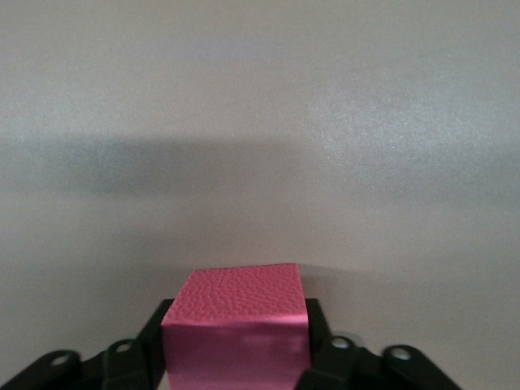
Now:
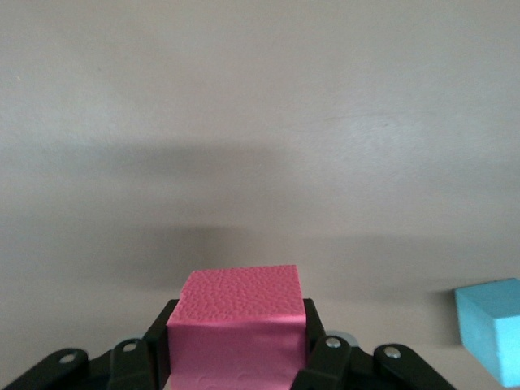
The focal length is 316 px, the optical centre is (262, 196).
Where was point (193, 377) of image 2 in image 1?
moved
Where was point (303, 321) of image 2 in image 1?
on the gripper
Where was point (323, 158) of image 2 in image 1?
[500, 111]
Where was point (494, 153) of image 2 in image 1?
out of view
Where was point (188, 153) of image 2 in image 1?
[255, 109]
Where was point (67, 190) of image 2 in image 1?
[40, 178]
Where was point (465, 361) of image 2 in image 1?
out of view
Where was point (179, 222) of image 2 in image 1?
[238, 231]
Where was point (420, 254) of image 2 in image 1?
out of view
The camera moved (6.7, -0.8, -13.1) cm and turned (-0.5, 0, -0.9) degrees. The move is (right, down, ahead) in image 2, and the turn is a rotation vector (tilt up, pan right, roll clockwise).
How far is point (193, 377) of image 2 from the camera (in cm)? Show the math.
Same point in image 1: it moved, so can't triangulate
Depth by eye ~ 13.3 cm
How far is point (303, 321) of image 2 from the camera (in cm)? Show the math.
Same point in image 1: it moves with the camera, so can't triangulate
Depth by eye ~ 13.4 cm
